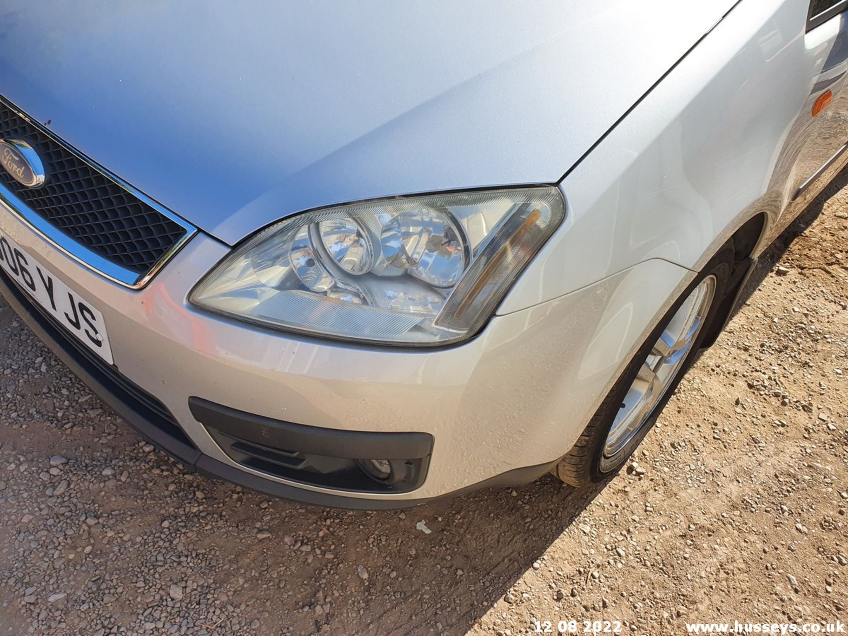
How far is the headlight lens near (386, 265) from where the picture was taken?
Around 1.70 metres
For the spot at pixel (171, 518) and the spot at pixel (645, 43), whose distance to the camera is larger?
The spot at pixel (171, 518)
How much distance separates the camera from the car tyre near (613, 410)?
Around 2.01 metres
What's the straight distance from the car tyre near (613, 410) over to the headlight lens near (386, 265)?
Around 0.56 metres
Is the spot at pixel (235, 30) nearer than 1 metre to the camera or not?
No
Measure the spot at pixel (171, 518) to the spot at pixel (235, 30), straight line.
Around 0.92 metres
